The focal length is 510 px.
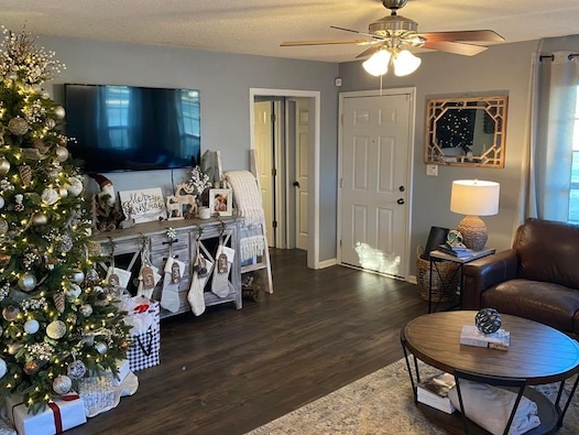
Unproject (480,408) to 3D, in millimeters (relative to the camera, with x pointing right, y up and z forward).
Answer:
(1018, -1016, 2770)

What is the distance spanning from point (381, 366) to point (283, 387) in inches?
29.5

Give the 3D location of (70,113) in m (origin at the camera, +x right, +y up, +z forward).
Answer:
(-1.72, 0.81, 4.00)

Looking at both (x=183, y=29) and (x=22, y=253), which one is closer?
(x=22, y=253)

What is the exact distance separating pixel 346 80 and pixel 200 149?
204 cm

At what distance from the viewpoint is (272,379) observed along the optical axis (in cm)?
348

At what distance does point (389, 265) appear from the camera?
19.1 ft

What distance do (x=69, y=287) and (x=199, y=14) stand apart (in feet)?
6.06

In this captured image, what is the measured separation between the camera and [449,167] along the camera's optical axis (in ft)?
16.7

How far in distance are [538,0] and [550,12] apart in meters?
0.42

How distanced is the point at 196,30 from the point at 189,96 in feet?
3.38

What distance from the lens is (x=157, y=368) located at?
3650 millimetres

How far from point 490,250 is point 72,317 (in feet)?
11.2

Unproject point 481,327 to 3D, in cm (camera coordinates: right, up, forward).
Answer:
(108, -62, 291)

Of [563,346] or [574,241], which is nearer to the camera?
[563,346]

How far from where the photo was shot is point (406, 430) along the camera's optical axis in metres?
2.88

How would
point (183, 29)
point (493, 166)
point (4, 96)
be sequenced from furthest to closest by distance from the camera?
point (493, 166) > point (183, 29) > point (4, 96)

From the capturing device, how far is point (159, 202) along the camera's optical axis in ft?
15.0

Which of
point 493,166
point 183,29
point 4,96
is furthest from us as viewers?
point 493,166

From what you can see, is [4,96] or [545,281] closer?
[4,96]

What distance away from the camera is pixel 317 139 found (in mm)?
5939

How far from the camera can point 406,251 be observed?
5.60m

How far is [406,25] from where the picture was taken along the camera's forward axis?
2863 mm
